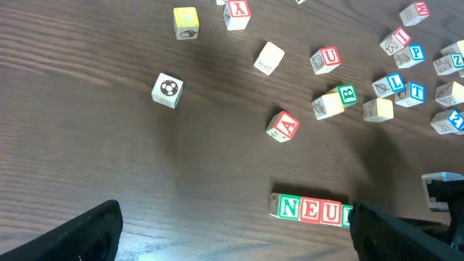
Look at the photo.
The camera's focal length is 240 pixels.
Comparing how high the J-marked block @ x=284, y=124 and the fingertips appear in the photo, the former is higher.
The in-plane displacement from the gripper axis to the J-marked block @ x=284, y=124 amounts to 68 millimeters right and 59 millimeters down.
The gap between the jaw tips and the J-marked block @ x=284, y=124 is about 236 millimeters.
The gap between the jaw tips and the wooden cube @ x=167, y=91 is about 224 millimeters.
